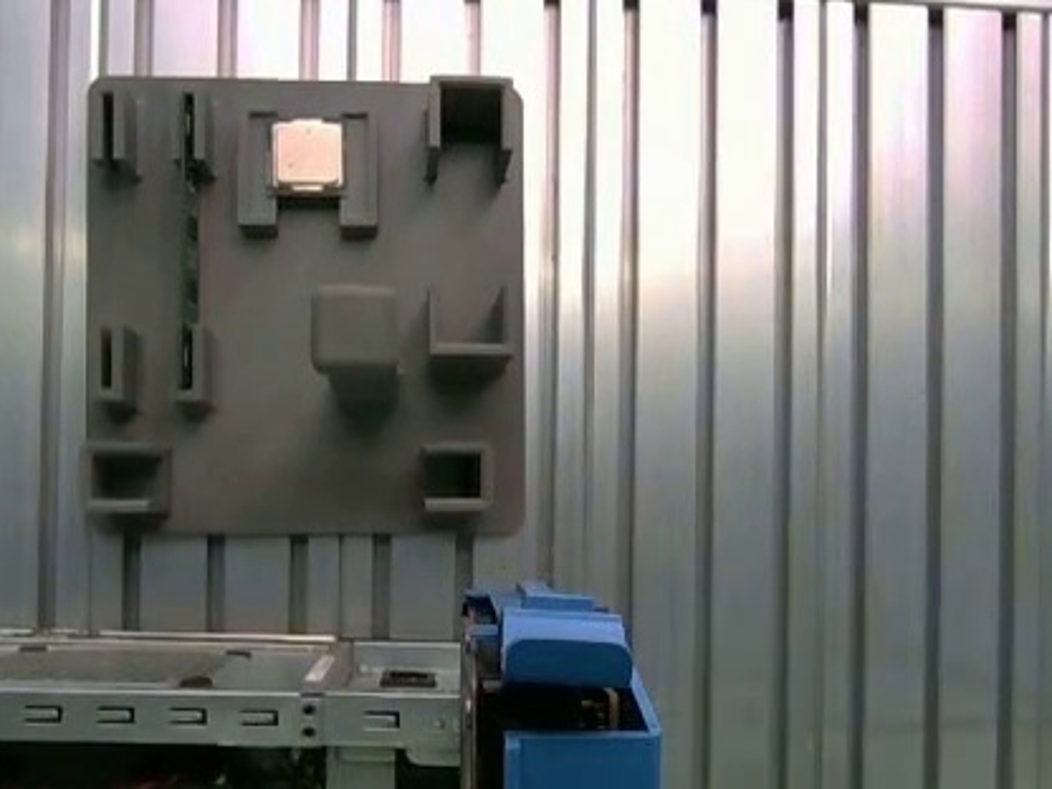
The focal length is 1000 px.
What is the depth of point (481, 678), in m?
0.137
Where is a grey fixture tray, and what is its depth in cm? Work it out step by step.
Pixel: (309, 261)
Edge pixels: (304, 84), (304, 532)
Apparent span = 532 - 84 = 448 px
Actual span ≈ 21.2 cm
Distance from the camera = focal length * actual span / apparent span = 1000 * 21.2 / 448 = 47.3 cm
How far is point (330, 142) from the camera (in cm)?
46.3
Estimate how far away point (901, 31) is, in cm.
50.7
